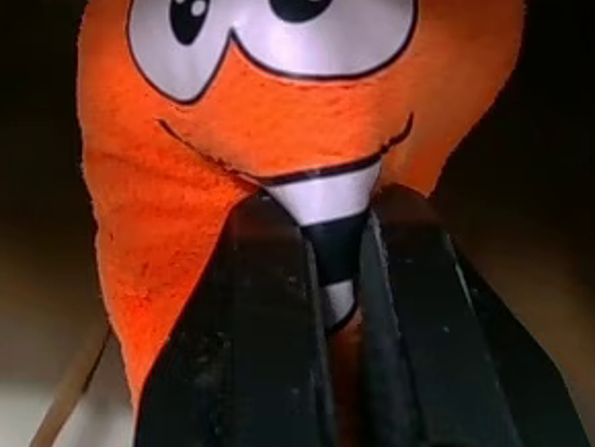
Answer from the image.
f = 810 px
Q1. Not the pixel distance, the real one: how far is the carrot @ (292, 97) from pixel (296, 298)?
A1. ~2.5 centimetres

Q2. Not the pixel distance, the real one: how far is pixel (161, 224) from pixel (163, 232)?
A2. ~0.1 centimetres

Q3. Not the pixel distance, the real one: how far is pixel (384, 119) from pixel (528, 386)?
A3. ~3.5 centimetres

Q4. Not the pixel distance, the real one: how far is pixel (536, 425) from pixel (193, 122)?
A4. ~5.0 centimetres

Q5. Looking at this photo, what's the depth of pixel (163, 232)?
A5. ~10.2 centimetres

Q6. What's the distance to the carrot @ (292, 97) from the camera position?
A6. ~8.9 centimetres

